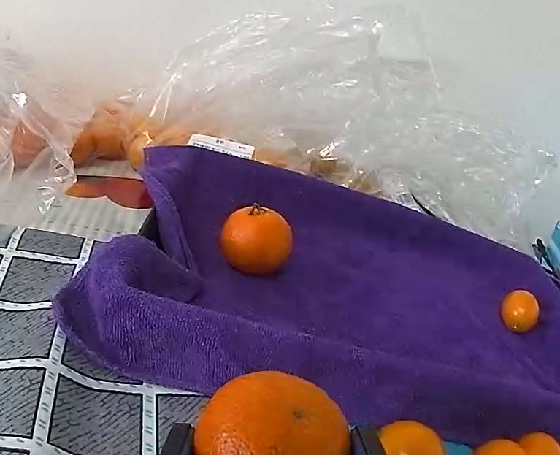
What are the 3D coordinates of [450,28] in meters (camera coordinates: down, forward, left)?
(-0.239, 0.461, -0.193)

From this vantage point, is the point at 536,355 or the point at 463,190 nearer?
the point at 536,355

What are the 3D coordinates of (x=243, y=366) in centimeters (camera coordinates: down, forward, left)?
(5.4, 17.1, 1.4)

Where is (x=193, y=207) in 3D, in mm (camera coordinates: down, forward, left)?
(-14, 299, 57)

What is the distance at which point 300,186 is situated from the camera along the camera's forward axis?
1.159ft

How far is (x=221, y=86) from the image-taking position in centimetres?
40.4

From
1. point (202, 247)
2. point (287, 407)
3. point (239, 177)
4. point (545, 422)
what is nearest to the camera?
point (287, 407)

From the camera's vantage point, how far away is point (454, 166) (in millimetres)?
453

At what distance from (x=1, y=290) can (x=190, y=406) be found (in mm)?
112

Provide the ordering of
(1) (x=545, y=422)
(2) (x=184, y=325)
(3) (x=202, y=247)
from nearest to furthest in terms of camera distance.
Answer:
(2) (x=184, y=325) → (1) (x=545, y=422) → (3) (x=202, y=247)

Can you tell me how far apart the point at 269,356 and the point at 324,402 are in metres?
0.07

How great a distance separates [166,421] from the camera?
159 mm

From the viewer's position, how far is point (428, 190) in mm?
408

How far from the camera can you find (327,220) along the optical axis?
35.5 cm

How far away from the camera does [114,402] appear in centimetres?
15.9

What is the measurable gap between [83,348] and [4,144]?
175 millimetres

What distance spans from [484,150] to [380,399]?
0.35m

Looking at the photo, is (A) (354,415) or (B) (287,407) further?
(A) (354,415)

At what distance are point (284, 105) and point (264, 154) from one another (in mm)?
70

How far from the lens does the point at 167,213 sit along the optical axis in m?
0.24

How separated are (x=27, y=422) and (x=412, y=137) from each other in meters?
0.42

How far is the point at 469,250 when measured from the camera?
0.37 m

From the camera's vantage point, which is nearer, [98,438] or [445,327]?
[98,438]
